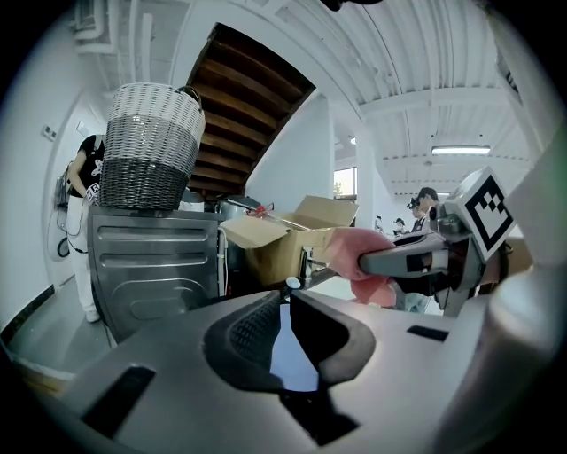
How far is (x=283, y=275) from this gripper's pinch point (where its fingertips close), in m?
0.612

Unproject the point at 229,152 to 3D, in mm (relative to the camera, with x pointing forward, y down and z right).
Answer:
(1695, -1076, -814)

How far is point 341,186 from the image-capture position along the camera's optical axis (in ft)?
12.505

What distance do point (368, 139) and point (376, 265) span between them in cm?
232.9

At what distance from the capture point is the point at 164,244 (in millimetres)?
377

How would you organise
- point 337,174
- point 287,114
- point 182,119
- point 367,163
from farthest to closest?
1. point 337,174
2. point 367,163
3. point 287,114
4. point 182,119

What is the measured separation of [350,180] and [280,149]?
2.742m

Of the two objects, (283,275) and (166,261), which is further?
(283,275)

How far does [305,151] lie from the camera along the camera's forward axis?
4.677 ft

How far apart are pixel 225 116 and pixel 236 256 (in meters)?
1.709

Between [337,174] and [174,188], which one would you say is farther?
[337,174]

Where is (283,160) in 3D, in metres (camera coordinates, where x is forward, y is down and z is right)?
(1.676, -0.893, -0.035)

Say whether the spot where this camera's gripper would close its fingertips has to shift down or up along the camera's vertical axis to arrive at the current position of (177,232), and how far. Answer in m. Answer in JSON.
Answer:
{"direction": "up", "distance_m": 0.035}

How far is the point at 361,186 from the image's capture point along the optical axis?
5.783 feet

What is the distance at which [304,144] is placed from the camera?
4.695 ft

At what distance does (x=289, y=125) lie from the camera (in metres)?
1.583

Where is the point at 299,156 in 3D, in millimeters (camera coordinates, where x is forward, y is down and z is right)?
(1483, -852, 170)

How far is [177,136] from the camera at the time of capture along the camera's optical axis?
313 mm

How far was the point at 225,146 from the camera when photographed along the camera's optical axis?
1.553 metres

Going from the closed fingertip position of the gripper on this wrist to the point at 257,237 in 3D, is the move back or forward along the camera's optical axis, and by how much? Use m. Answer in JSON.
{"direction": "forward", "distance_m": 0.451}

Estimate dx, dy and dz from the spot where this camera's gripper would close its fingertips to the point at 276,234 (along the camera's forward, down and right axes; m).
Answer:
(0.460, -0.024, -0.046)

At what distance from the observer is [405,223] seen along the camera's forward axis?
4.760 metres

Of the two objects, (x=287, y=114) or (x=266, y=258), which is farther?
(x=287, y=114)

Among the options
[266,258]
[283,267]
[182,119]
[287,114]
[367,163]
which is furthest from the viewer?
[367,163]

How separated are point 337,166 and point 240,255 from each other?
3741mm

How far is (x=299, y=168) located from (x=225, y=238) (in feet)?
4.143

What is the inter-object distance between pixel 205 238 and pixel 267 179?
162.5 cm
